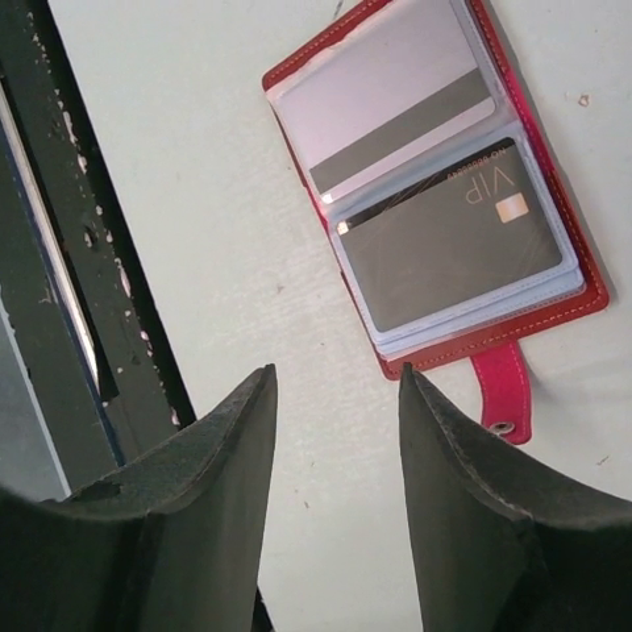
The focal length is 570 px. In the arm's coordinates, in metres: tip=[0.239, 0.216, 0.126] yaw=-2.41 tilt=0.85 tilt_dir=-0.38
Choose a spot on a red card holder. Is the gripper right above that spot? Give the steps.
Red card holder: pixel (498, 335)
Going straight down, the gripper lands at: (449, 321)
Error right in the picture ≈ 0.020 m
Error up in the picture ≈ -0.005 m
Picture right, in the arm's axes = (cos(yaw), sin(yaw)) = (cos(-2.41), sin(-2.41)) = (-0.744, -0.668)
Picture up, in the arm's axes = (-sin(yaw), cos(yaw)) = (0.668, -0.744)
Move = error right × picture right + error up × picture up = 0.020 × (-0.744, -0.668) + (-0.005) × (0.668, -0.744) = (-0.018, -0.010) m
Goal = tip + move = (0.239, 0.216) + (-0.018, -0.010) = (0.221, 0.206) m
Distance to move = √((-0.018)² + (-0.010)²) = 0.021 m
Lined up (within 0.02 m)? 0.021 ≥ 0.02, so no
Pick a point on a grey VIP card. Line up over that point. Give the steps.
Grey VIP card: pixel (454, 237)
Going straight down, the gripper lands at: (449, 321)
Error right in the picture ≈ 0.001 m
Error up in the picture ≈ 0.035 m
Picture right, in the arm's axes = (cos(yaw), sin(yaw)) = (cos(-2.41), sin(-2.41)) = (-0.744, -0.668)
Picture up, in the arm's axes = (-sin(yaw), cos(yaw)) = (0.668, -0.744)
Move = error right × picture right + error up × picture up = 0.001 × (-0.744, -0.668) + 0.035 × (0.668, -0.744) = (0.023, -0.027) m
Goal = tip + move = (0.239, 0.216) + (0.023, -0.027) = (0.262, 0.189) m
Distance to move = √(0.023² + (-0.027)²) = 0.035 m
Lined up before moving (within 0.02 m)? 0.035 ≥ 0.02, so no
